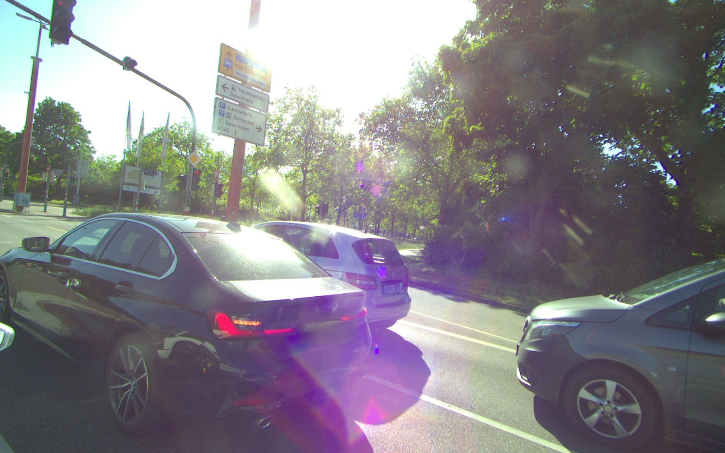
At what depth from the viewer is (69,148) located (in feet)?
179

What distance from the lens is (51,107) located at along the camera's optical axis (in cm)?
5368

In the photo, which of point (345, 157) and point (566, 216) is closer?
point (566, 216)

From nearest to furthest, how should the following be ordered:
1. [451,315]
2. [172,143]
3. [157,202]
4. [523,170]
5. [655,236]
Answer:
[451,315] < [523,170] < [655,236] < [172,143] < [157,202]

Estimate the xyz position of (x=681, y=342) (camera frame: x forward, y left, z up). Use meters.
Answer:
(3.06, -2.60, -0.84)

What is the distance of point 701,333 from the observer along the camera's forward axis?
3.00 meters

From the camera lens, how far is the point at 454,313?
9.10m

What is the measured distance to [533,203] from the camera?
41.6ft

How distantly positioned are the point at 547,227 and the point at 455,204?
23.7 metres

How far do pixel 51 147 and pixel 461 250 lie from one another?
59794 mm

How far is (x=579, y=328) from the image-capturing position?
3.49 meters

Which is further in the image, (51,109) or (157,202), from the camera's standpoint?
(157,202)

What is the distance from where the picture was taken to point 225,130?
41.7 feet

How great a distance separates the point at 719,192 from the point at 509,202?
5.30 m

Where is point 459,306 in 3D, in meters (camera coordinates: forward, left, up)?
(10.17, -2.60, -1.84)

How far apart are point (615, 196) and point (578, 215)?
1.50 metres

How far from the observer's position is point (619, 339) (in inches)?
130

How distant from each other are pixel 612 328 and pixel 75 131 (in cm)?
6739

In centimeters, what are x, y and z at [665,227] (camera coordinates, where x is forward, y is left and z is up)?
(1434, -1161, 34)

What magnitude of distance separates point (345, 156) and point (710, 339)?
106 ft

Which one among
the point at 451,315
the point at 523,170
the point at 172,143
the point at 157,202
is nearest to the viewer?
the point at 451,315

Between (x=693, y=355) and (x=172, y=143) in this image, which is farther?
(x=172, y=143)

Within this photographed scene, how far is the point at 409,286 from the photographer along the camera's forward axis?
20.1 feet
